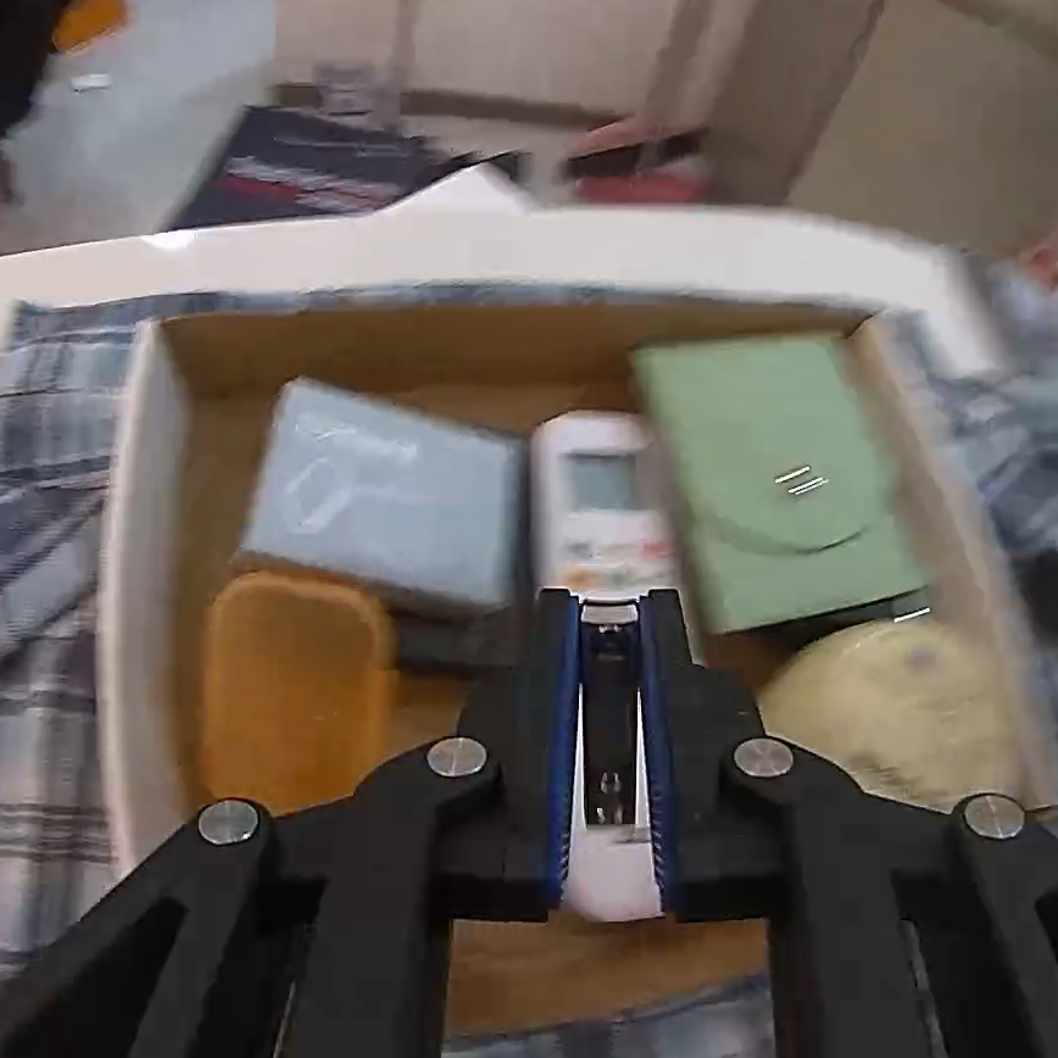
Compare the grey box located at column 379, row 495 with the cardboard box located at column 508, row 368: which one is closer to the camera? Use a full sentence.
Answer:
Of the cardboard box located at column 508, row 368 and the grey box located at column 379, row 495, the one nearer the lens is the grey box.
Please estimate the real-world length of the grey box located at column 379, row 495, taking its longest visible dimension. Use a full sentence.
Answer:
In real life, the grey box located at column 379, row 495 is about 2.5 in long.
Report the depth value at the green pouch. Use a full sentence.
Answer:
The z-distance from the camera to the green pouch is 8.5 in.
